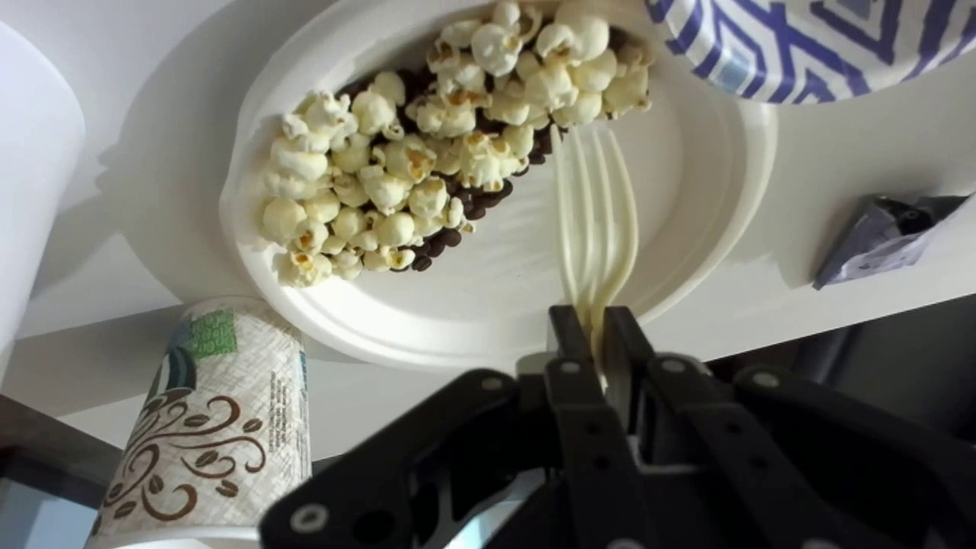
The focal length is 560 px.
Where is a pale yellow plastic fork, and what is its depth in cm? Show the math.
Location: (596, 229)
Edges: (591, 124), (603, 315)
Span in pixels = √((603 - 591)² + (315 - 124)²) = 191 px
Actual span ≈ 6.3 cm
Distance = focal length · actual span / span in pixels = 560 · 6.3 / 191 = 18.5 cm
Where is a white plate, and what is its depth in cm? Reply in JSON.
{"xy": [503, 290], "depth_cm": 29.5}
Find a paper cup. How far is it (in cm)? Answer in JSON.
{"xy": [213, 428], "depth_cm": 21.9}
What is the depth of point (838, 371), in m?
1.119
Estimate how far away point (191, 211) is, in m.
0.227
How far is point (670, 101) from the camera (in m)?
0.216
